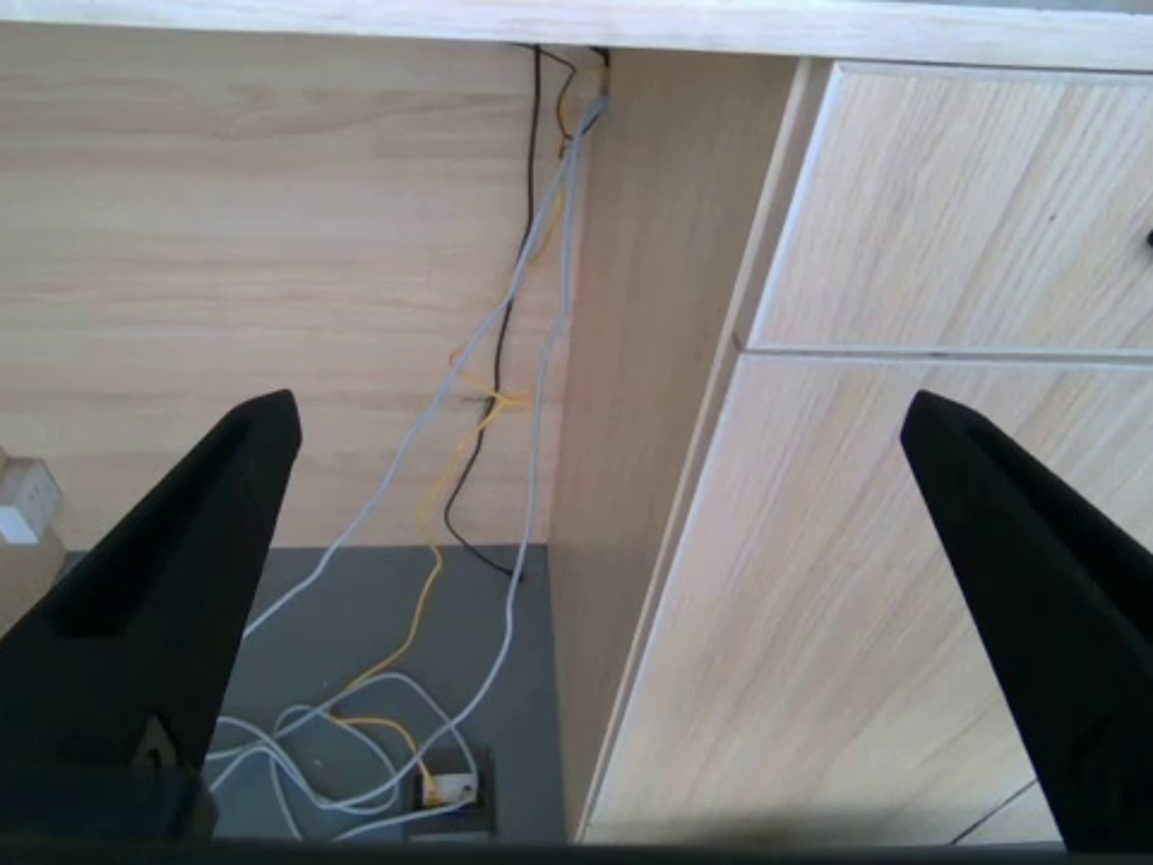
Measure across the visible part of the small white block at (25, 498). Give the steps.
True size ≈ 10.8 cm
Opposite edges: (5, 537), (43, 465)
Apparent size = sqrt((43 - 5)^2 + (537 - 465)^2) = 81 px
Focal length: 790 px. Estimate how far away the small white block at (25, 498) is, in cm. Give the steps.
Distance from the camera = focal length * true size / apparent size = 790 * 10.8 / 81 = 105.3 cm
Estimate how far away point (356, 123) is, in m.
0.789
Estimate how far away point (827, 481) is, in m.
0.441
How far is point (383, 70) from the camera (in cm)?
75.2
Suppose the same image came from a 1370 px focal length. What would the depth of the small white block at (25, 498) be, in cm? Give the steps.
Distance from the camera = focal length * true size / apparent size = 1370 * 10.8 / 81 = 182.7 cm
